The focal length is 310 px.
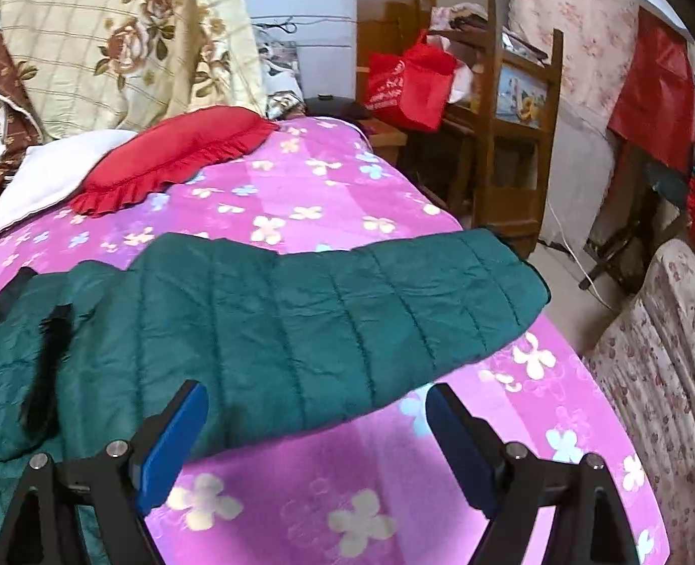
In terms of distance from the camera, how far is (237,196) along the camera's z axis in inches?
15.52

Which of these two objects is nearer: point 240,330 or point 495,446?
point 495,446

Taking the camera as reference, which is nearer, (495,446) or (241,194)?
(495,446)

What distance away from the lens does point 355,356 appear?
0.621 ft

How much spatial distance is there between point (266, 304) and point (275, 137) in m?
0.441

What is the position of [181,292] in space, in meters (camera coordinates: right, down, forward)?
(-0.100, 0.005, 0.167)

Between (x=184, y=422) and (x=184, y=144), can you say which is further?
(x=184, y=144)

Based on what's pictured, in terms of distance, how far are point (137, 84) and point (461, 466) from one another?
96.5cm

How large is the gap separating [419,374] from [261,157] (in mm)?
448

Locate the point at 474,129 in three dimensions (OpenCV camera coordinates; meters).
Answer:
(0.375, -0.443, 0.761)

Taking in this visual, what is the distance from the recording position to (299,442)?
170 mm

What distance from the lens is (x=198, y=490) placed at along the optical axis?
13.6 cm

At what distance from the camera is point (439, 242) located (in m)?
0.292

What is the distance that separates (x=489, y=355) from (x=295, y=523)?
18.3 centimetres

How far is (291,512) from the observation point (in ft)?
0.445

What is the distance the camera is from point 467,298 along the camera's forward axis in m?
0.243

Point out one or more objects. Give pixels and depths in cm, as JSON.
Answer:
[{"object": "red bag", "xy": [409, 83], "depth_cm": 76.6}]

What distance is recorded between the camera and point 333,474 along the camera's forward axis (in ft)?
0.513
